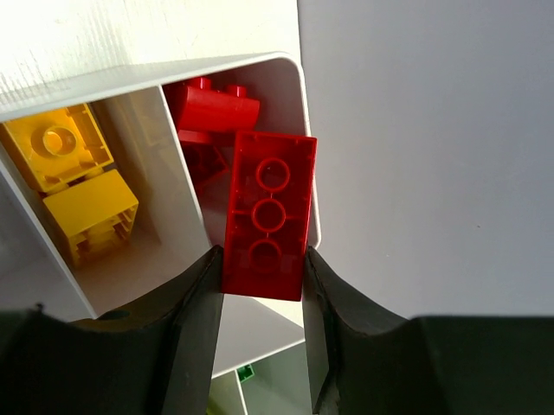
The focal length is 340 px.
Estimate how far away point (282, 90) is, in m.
0.14
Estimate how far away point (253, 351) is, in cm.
19.2
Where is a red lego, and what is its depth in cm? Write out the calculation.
Pixel: (270, 199)
Opposite edges: (259, 296), (276, 133)
Span in the image = sqrt((276 - 259)**2 + (296 - 133)**2) = 164 px
True span ~ 6.4 cm
Depth = focal length * true span / span in the image = 340 * 6.4 / 164 = 13.3 cm
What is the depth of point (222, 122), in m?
0.14
